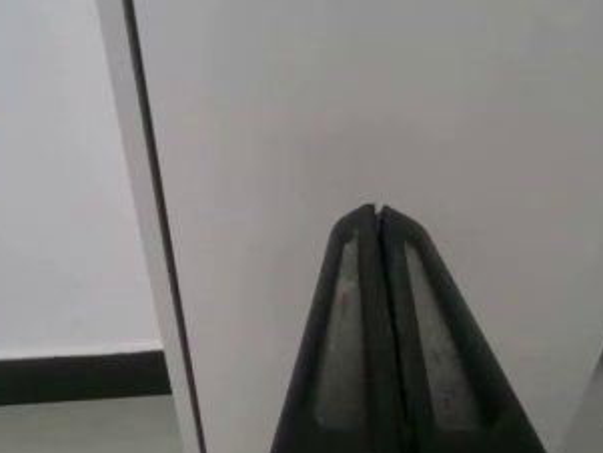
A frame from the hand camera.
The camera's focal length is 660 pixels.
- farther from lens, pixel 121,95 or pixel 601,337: pixel 601,337
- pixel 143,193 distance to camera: 29.9 cm
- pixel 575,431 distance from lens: 60.3 cm
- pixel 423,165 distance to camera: 31.2 cm
